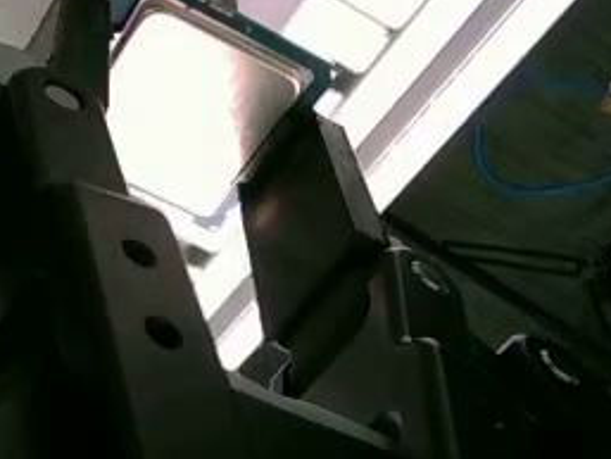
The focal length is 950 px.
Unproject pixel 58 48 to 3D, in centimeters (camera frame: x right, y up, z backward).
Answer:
(-3.3, 2.5, -12.4)

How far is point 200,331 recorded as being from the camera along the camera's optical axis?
0.280ft

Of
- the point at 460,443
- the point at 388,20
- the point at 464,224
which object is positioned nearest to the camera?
the point at 460,443

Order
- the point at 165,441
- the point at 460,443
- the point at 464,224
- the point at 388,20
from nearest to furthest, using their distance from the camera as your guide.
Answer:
the point at 165,441
the point at 460,443
the point at 388,20
the point at 464,224

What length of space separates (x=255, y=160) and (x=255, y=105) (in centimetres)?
1.1

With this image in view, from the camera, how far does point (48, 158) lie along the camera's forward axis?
9.7 centimetres

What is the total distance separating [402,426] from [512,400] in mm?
14

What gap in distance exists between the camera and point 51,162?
9.7 cm

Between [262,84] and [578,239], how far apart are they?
1.39 m

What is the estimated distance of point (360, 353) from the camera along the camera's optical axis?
4.69 inches

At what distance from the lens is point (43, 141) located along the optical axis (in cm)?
10.0

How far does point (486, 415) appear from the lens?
3.97 inches

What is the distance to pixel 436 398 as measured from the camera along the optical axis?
10.0cm

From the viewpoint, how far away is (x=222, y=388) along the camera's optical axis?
0.266 ft

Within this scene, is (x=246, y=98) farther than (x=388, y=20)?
No

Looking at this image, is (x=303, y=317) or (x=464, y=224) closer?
(x=303, y=317)

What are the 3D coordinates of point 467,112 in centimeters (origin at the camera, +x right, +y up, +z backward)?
(4.8, 3.6, -30.1)

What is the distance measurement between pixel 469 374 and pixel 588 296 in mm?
1414

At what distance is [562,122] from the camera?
4.429 ft

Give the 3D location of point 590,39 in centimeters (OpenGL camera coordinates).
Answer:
(35.9, 24.6, -127.6)

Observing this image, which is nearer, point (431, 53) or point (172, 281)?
point (172, 281)

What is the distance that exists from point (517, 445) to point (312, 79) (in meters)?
0.07

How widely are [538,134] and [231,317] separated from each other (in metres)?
1.08
